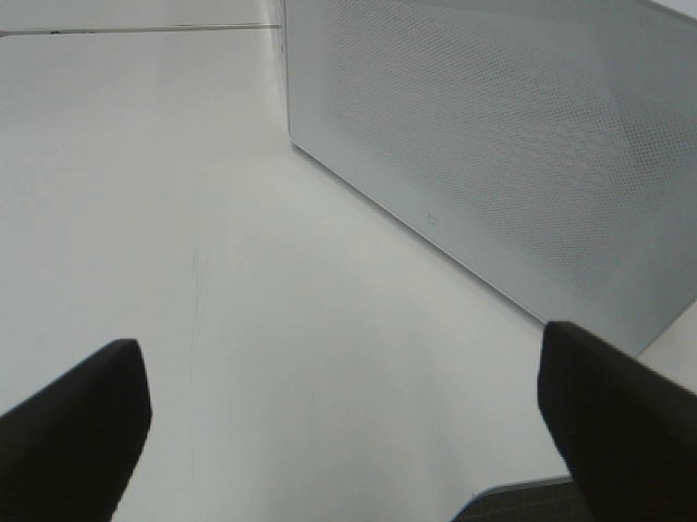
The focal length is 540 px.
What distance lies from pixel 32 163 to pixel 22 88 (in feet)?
0.417

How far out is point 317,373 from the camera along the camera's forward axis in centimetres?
38.7

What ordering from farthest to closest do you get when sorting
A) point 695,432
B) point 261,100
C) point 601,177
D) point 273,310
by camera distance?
point 261,100 > point 273,310 > point 601,177 > point 695,432

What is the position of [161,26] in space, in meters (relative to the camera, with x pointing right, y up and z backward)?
(-0.231, 0.264, -0.677)

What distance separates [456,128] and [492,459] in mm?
221

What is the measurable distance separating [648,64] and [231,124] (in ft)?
1.332

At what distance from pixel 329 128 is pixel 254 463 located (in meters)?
0.277

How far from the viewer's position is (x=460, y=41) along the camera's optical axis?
0.326 m

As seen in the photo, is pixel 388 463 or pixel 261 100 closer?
pixel 388 463

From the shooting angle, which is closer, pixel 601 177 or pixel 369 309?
pixel 601 177

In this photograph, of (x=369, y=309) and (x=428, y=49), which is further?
(x=369, y=309)

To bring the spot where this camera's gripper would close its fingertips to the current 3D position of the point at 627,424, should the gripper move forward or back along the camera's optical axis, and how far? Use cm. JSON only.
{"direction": "back", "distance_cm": 3.2}

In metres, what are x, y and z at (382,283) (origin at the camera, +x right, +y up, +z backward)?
(0.030, -0.038, -0.442)

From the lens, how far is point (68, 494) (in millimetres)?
89

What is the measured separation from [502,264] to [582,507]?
16.7 centimetres

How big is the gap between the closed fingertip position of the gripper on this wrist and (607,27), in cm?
22.9

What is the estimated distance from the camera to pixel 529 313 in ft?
1.412

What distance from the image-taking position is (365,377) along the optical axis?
1.272 feet

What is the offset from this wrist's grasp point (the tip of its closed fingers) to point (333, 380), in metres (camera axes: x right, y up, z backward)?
(-0.009, -0.071, -0.264)

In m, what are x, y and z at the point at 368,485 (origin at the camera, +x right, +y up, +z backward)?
(0.014, -0.157, -0.341)

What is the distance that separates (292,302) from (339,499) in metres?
0.148

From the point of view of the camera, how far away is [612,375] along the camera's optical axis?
93 millimetres

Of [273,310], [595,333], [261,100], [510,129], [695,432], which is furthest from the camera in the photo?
[261,100]

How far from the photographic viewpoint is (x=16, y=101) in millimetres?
568

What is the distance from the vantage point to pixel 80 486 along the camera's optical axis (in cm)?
9.2

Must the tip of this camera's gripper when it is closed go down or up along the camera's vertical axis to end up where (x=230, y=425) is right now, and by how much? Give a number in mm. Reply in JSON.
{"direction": "down", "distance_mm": 94}

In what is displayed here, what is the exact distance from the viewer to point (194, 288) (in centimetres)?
42.9
